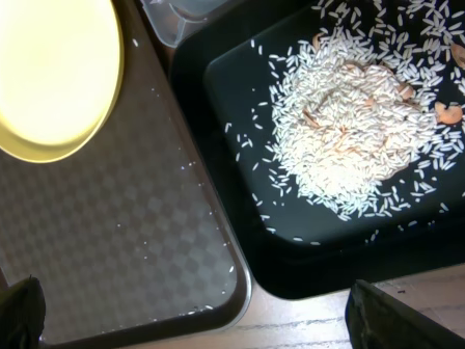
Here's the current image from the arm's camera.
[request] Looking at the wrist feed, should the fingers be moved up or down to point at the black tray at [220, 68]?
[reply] up
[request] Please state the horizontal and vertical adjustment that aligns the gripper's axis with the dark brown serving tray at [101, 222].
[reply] left: 0.086 m / down: 0.093 m
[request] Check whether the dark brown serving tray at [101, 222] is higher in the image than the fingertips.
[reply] yes
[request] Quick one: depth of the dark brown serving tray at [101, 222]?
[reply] ~0.319 m
